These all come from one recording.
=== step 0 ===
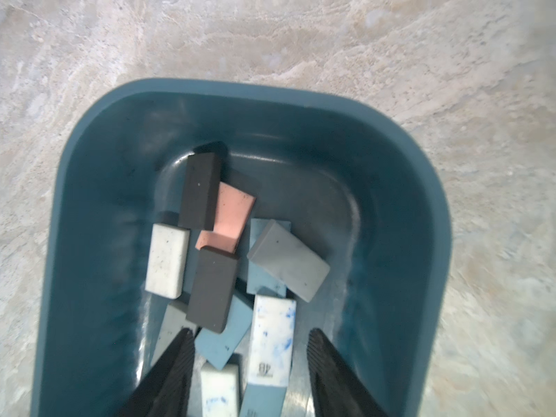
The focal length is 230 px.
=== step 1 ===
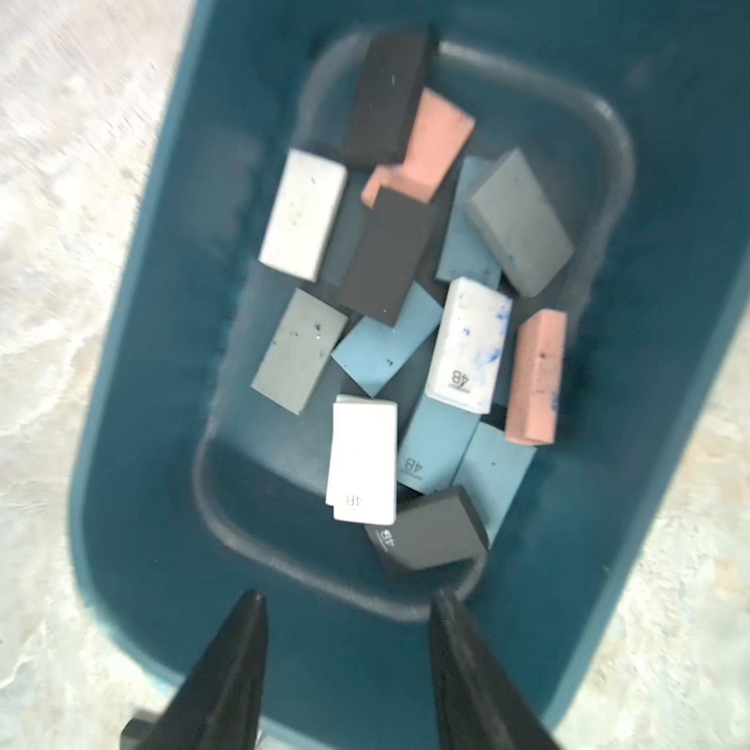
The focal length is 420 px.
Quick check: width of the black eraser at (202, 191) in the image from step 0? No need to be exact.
1 inch.
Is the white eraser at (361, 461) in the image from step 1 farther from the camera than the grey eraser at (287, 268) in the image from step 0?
Yes.
